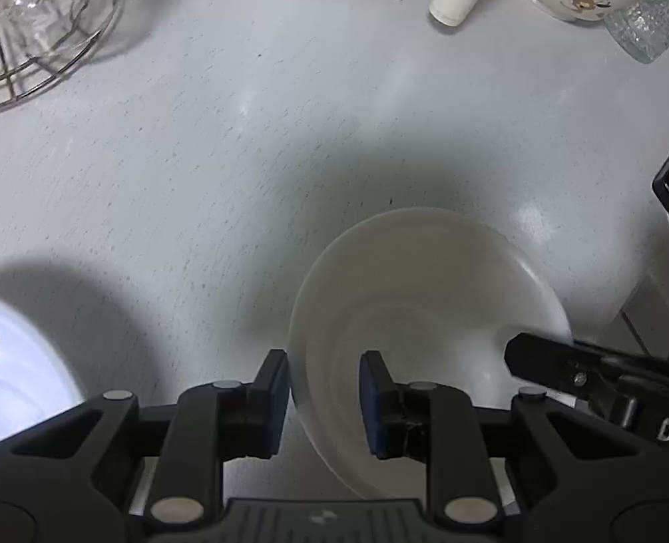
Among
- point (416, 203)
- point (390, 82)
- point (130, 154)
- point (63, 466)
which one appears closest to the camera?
point (63, 466)

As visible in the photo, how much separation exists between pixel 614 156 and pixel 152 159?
0.324 m

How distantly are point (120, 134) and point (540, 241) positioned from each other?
0.239 metres

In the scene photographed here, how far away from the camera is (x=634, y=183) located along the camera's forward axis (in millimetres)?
332

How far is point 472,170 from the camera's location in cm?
28.1

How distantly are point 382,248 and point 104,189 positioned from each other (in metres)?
0.131

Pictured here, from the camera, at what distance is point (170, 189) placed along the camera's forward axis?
0.734ft

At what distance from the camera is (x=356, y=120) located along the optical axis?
26.8 cm

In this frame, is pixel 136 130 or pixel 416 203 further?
pixel 416 203

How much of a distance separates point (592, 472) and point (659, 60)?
556 mm

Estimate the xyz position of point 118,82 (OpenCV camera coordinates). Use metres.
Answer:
(-0.114, -0.099, 0.233)

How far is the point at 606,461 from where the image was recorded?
0.068 m

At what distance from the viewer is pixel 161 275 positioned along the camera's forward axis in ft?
0.688

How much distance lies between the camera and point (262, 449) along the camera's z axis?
0.107 meters

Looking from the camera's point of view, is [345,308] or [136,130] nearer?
[345,308]

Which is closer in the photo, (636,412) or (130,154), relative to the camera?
(636,412)

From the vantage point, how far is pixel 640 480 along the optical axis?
0.200 feet

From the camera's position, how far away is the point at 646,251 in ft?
1.023

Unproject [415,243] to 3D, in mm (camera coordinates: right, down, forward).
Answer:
(32, -11, 193)

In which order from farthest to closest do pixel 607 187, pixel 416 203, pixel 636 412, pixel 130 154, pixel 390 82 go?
pixel 607 187
pixel 390 82
pixel 416 203
pixel 130 154
pixel 636 412

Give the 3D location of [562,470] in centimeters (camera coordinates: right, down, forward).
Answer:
(3.5, 3.1, 6.8)

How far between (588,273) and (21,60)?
0.356 m

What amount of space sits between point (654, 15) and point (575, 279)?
31.7 cm
